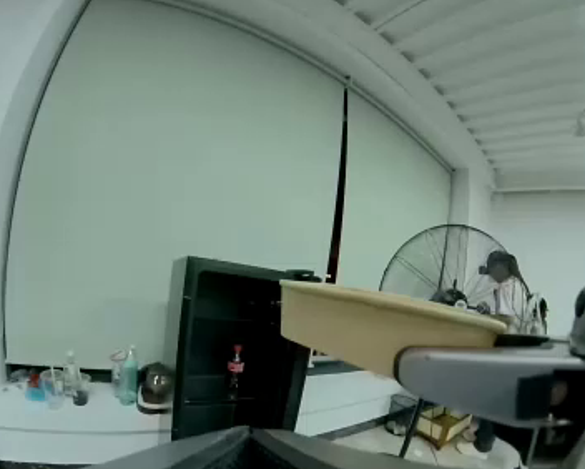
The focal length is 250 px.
Question: Which one is more in the foreground, the surface at (399, 167) or the surface at (148, 217)?
Answer: the surface at (148, 217)

Question: At what distance from the camera does the surface at (193, 223) appear?
Answer: 116.8 cm

Question: Say how far the surface at (399, 167) is from the surface at (193, 223).
Answer: 183.1 cm

Question: Distance of the surface at (338, 418) from the lens?
Answer: 135.1 cm

